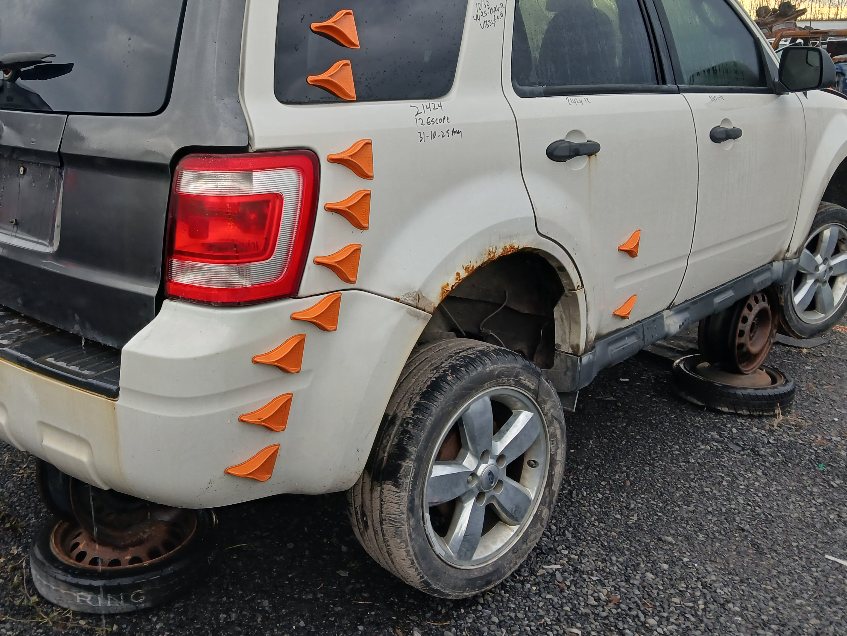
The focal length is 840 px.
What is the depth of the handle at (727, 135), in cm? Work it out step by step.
Edge pixels: (709, 136), (741, 129)
Real span ≈ 10.4 cm
Span in pixels = √((741 - 709)² + (136 - 129)²) = 33 px
Distance from the camera = focal length × real span / span in pixels = 840 × 10.4 / 33 = 264.7 cm
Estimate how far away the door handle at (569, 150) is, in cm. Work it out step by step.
Edge pixels: (545, 150), (599, 150)
Real span ≈ 13.6 cm
Span in pixels = 599 - 545 = 54 px
Distance from the camera = focal length × real span / span in pixels = 840 × 13.6 / 54 = 211.6 cm
